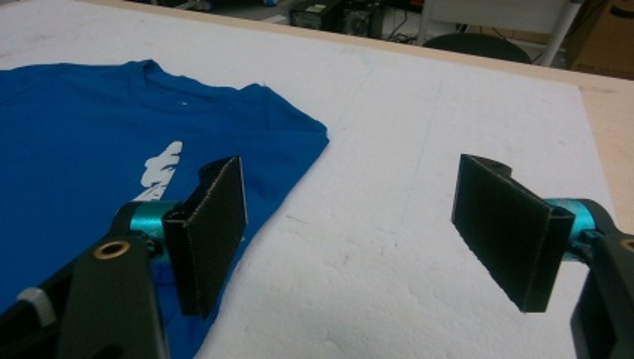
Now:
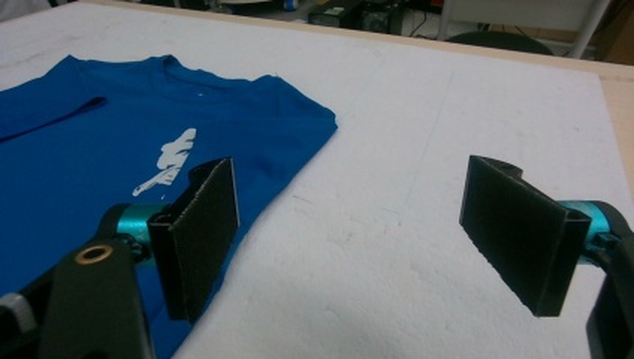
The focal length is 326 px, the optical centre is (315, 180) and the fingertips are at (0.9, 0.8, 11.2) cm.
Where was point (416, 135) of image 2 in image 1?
[408, 149]
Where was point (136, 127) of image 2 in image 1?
[118, 139]
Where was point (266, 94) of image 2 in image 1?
[255, 105]
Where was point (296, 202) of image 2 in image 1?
[290, 223]
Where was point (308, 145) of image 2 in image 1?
[300, 161]
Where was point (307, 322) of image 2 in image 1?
[307, 354]
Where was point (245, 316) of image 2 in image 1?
[243, 349]
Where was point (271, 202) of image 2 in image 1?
[265, 223]
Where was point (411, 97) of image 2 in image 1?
[402, 109]
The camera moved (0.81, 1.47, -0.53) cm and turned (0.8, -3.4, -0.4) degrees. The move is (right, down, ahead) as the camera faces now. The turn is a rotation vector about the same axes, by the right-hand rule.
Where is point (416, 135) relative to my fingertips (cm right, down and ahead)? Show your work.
In image 1: (408, 149)
Lens distortion: small
Corrected for the turn = (408, 149) rotated by (-0.8, 3.4, 0.4) degrees = (429, 154)
Shift in y = 154 - 135 = 19 px
Pixels from centre = 154 - 180 = -26 px
Depth = (focal length · move down - pixels from centre · move ahead) / shift = (326 · 1.47 - (-26) · (-0.53)) / 19 = (479.22 - 13.78) / 19 = 465.44 / 19 = 24.5 cm
Right of the camera = (x - centre x) · depth / focal length = (416 - 315) · 24.5 / 326 = 7.6 cm
Down from the camera = (y - centre y) · depth / focal length = (135 - 180) · 24.5 / 326 = -3.4 cm
From the fingertips = (right, down, depth) - fingertips = (7.6, -3.4, 24.5) - (0.9, 0.8, 11.2) = (6.7, -4.2, 13.3) cm
Between the fingers? no
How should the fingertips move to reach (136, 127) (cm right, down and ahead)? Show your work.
In image 1: (118, 139)
Lens distortion: small
Corrected for the turn = (118, 139) rotated by (-0.8, 3.4, 0.4) degrees = (144, 144)
Shift in y = 144 - 127 = 17 px
Pixels from centre = 144 - 180 = -36 px
Depth = (focal length · move down - pixels from centre · move ahead) / shift = (326 · 1.47 - (-36) · (-0.53)) / 17 = (479.22 - 19.08) / 17 = 460.14 / 17 = 27.1 cm
Right of the camera = (x - centre x) · depth / focal length = (136 - 315) · 27.1 / 326 = -14.9 cm
Down from the camera = (y - centre y) · depth / focal length = (127 - 180) · 27.1 / 326 = -4.4 cm
From the fingertips = (right, down, depth) - fingertips = (-14.9, -4.4, 27.1) - (0.9, 0.8, 11.2) = (-15.8, -5.2, 15.9) cm
Between the fingers? no
